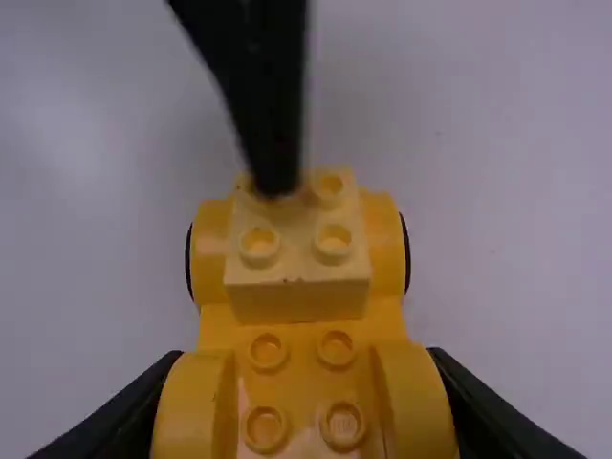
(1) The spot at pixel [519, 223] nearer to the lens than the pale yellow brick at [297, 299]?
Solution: No
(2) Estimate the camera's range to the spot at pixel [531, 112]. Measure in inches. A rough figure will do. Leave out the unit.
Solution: 7
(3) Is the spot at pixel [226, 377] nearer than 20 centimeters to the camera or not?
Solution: Yes
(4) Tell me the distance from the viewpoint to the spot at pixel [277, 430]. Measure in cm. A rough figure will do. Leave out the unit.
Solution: 7
